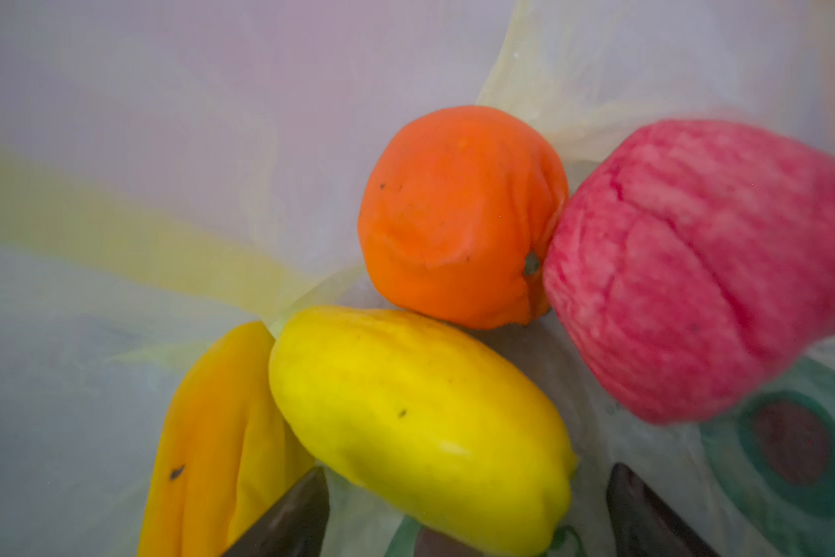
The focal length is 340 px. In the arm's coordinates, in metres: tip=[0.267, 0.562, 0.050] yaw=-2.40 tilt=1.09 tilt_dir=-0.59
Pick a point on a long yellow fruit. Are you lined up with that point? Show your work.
Long yellow fruit: pixel (423, 430)
Where the gripper would land if lowered vertically: (460, 483)
Offset right in the image ≈ 0.001 m
Offset up in the image ≈ 0.009 m
Image right, in the arm's axes = (cos(yaw), sin(yaw)) = (cos(-2.40), sin(-2.40)) = (-0.737, -0.675)
Image up, in the arm's axes = (-sin(yaw), cos(yaw)) = (0.675, -0.737)
Move = offset right * image right + offset up * image up = 0.001 * (-0.737, -0.675) + 0.009 * (0.675, -0.737) = (0.005, -0.007) m
New position = tip + move = (0.267, 0.562) + (0.005, -0.007) = (0.272, 0.555) m
Distance to move = sqrt(0.005^2 + (-0.007)^2) = 0.009 m
Lined up (within 0.02 m)? 0.009 < 0.02, so yes
